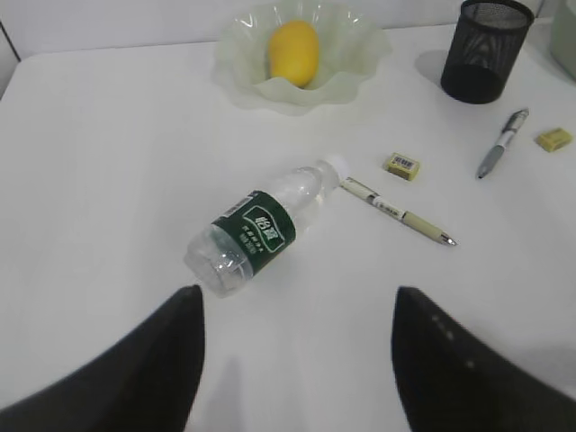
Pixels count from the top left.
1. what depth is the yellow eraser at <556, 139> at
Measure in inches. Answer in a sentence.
In this image, the depth of the yellow eraser at <556, 139> is roughly 19.8 inches.
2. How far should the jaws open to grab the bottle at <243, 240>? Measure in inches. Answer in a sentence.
The true width of the bottle at <243, 240> is 2.2 inches.
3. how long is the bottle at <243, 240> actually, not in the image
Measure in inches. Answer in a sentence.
The maximum extent of the bottle at <243, 240> is roughly 7.2 inches.
